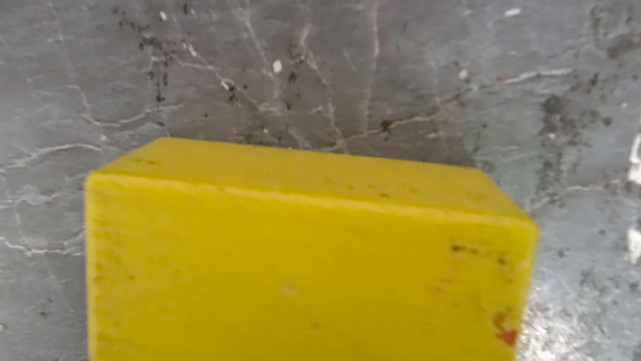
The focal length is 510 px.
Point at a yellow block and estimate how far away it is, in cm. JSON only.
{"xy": [295, 278], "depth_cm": 6.7}
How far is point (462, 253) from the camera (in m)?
0.064
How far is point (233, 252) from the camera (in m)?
0.067
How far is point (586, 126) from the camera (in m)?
0.086
